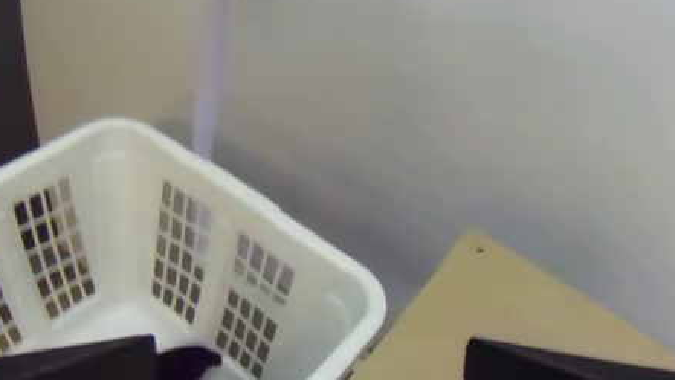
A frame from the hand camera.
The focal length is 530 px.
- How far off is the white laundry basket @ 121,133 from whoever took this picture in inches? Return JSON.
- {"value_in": 23.8}
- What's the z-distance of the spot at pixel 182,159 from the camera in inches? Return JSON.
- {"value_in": 22.7}
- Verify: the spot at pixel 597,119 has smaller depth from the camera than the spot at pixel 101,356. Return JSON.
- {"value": false}
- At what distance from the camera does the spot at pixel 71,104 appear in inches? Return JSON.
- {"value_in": 38.3}
